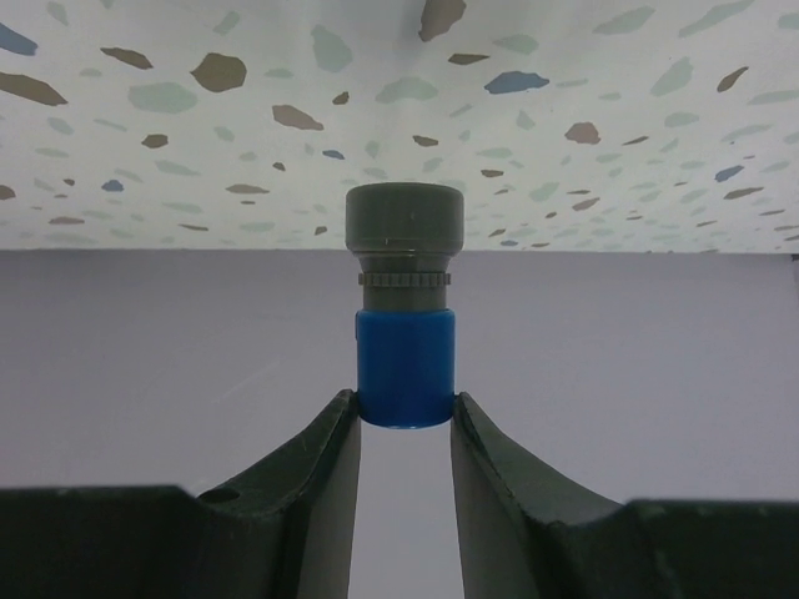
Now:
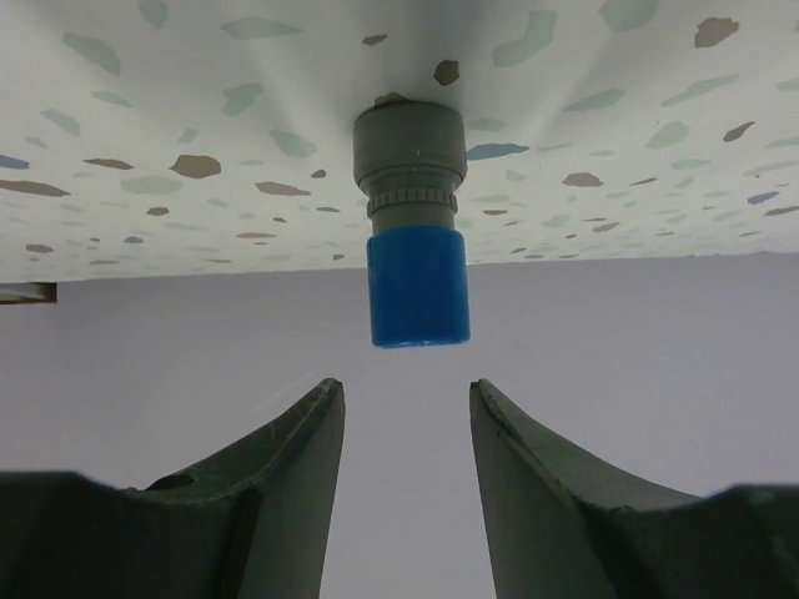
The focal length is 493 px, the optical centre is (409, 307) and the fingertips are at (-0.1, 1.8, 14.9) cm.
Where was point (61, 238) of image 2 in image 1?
[31, 177]
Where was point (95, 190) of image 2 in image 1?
[97, 99]
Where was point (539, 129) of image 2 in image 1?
[565, 55]
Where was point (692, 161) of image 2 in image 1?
[683, 116]
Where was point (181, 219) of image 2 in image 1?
[177, 155]
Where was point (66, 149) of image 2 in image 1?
[88, 27]
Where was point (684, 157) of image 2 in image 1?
[678, 110]
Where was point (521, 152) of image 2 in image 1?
[540, 87]
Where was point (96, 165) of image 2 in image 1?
[112, 58]
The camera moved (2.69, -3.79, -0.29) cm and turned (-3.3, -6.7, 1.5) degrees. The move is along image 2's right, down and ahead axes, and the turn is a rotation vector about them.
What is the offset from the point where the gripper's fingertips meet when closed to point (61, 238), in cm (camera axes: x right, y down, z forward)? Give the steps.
Same point in image 1: (31, 177)
Lens distortion: small
Corrected for the turn = (31, 177) rotated by (3.3, 6.7, -1.5) degrees = (107, 166)
Disparity in y = 166 - 238 = -72 px
Pixels from centre = 166 - 307 = -141 px
Depth = (focal length · move down - pixels from centre · move ahead) / disparity = (493 · (-3.79) - (-141) · (-0.29)) / (-72) = (-1868.47 - 40.89) / (-72) = -1909.36 / (-72) = 26.5 cm
Right of the camera ≈ -19.0 cm
Down from the camera ≈ -3.7 cm
From the fingertips = (right, down, depth) - fingertips = (-19.0, -3.7, 26.5) - (-0.1, 1.8, 14.9) = (-18.9, -5.5, 11.6) cm
Would closing now pinch that exact spot? no
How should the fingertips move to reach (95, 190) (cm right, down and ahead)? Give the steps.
Same point in image 1: (97, 99)
Lens distortion: small
Corrected for the turn = (97, 99) rotated by (3.3, 6.7, -1.5) degrees = (161, 87)
Disparity in y = 87 - 190 = -103 px
Pixels from centre = 87 - 307 = -220 px
Depth = (focal length · move down - pixels from centre · move ahead) / disparity = (493 · (-3.79) - (-220) · (-0.29)) / (-103) = (-1868.47 - 63.8) / (-103) = -1932.27 / (-103) = 18.8 cm
Right of the camera ≈ -12.2 cm
Down from the camera ≈ -4.5 cm
From the fingertips = (right, down, depth) - fingertips = (-12.2, -4.5, 18.8) - (-0.1, 1.8, 14.9) = (-12.1, -6.3, 3.9) cm
Would closing now pinch that exact spot? no
